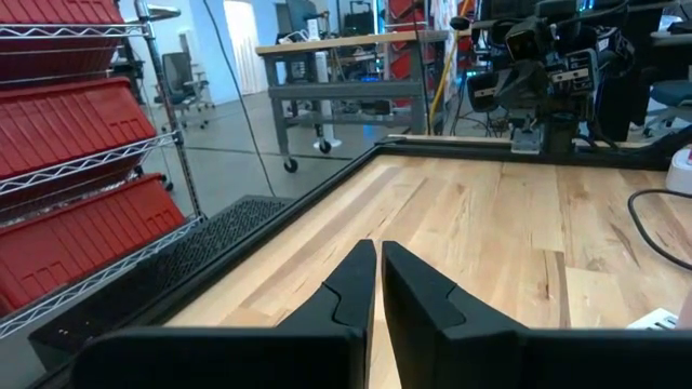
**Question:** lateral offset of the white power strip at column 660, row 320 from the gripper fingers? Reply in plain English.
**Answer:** Centering the tool tip on the white power strip at column 660, row 320 calls for a sideways translation of 22.6cm right.

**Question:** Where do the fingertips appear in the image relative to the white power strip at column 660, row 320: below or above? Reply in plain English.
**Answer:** The fingertips appear above the white power strip at column 660, row 320 in the image.

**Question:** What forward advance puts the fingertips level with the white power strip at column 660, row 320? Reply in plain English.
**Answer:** In the pointing direction, the distance still to close between the jaws and the white power strip at column 660, row 320 is 12.0cm.

